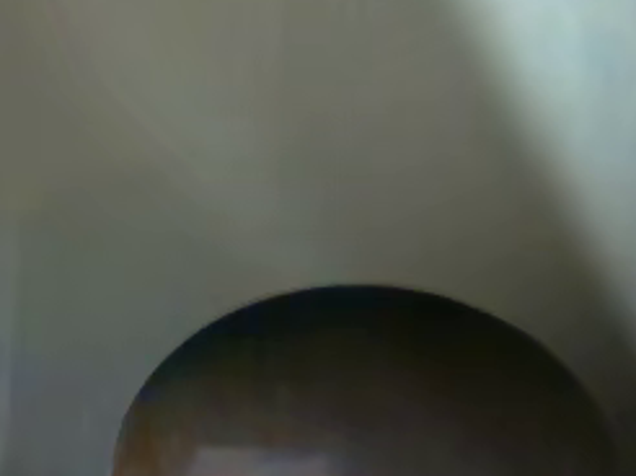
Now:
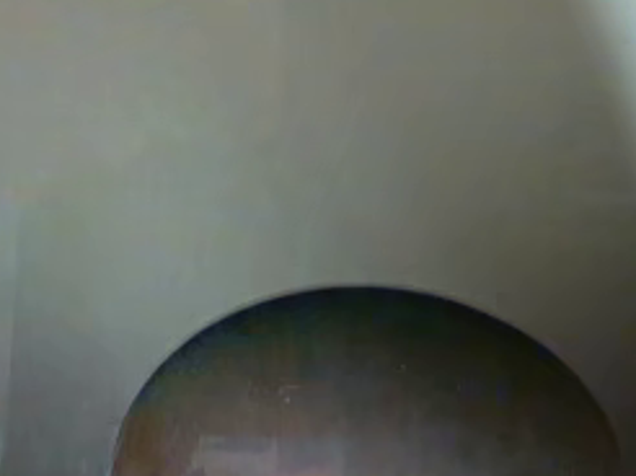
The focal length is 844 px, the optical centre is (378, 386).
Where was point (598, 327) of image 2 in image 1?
moved
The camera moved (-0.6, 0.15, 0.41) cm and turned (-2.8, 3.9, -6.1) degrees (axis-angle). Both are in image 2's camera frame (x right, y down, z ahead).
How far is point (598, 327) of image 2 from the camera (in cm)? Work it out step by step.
In image 1: it moved, so can't triangulate
Estimated depth ≈ 6.6 cm
